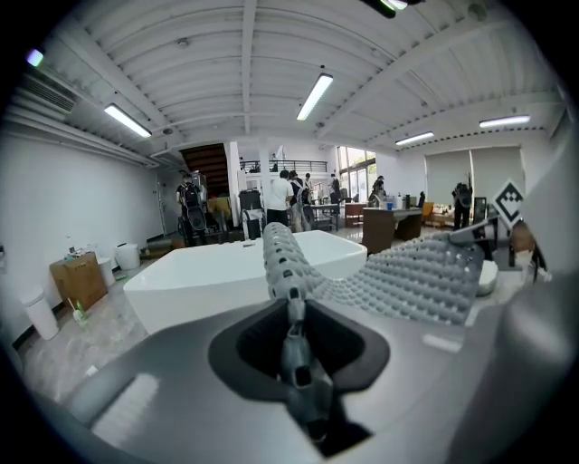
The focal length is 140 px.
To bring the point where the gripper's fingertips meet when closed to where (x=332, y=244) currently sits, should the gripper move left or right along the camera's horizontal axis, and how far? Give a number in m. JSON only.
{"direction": "right", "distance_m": 0.293}

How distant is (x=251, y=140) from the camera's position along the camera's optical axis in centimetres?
313.1

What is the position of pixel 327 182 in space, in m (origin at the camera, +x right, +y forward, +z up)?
(1.439, 5.486, 2.030)

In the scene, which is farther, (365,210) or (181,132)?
(181,132)

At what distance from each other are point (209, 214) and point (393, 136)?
5346mm

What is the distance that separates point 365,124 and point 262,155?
8.913ft

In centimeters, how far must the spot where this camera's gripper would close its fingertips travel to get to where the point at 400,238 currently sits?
236.9

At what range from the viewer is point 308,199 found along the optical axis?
9.758 feet

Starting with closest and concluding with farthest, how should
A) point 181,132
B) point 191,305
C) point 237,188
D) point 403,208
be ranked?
point 191,305, point 403,208, point 181,132, point 237,188

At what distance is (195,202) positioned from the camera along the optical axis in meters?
2.25

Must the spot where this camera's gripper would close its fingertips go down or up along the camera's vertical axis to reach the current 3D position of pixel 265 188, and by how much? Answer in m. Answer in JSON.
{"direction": "up", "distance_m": 1.078}

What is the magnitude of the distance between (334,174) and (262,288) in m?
5.47

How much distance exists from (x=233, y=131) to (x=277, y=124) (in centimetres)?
105.6

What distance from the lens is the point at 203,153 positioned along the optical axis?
312.1 cm

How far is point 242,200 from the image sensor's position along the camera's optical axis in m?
3.32

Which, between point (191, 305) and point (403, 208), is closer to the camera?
point (191, 305)

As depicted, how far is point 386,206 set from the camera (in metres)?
1.39

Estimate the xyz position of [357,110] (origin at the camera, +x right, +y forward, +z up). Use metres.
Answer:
(1.353, 2.182, 2.553)

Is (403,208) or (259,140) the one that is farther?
(259,140)

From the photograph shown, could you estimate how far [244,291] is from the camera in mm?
559

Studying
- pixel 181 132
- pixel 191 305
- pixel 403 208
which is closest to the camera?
pixel 191 305

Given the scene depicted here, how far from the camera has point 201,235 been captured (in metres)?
2.64

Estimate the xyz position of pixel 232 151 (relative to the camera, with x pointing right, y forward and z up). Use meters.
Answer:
(-1.700, 3.309, 2.192)

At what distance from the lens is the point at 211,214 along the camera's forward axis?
2.90 metres

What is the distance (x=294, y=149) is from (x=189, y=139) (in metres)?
3.91

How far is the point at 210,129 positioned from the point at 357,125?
3607 mm

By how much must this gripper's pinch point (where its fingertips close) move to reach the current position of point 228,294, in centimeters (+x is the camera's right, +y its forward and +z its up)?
(-29.4, 42.9, -22.3)
